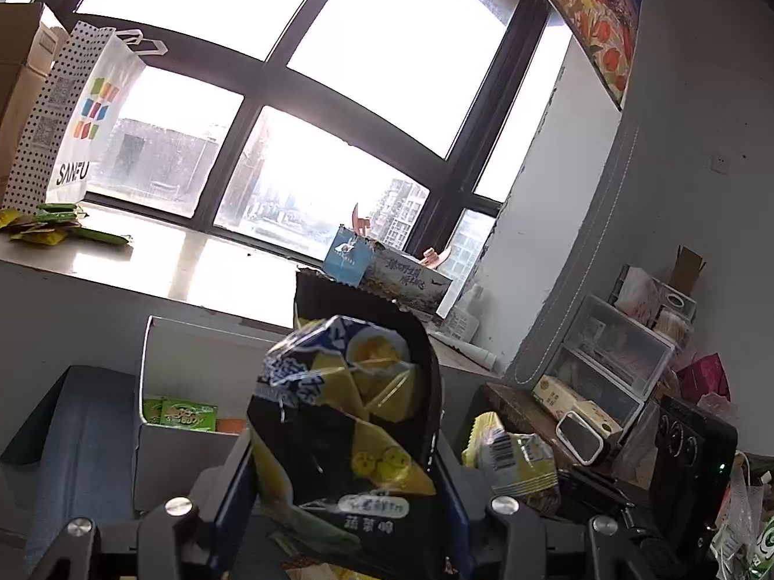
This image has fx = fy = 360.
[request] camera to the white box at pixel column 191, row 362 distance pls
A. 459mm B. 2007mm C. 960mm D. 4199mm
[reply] A. 459mm
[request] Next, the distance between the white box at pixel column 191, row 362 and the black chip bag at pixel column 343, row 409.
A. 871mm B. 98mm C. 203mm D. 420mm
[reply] D. 420mm
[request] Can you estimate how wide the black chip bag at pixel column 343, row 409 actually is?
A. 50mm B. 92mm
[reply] A. 50mm
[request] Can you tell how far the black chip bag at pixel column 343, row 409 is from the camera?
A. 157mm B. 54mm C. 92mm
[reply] C. 92mm
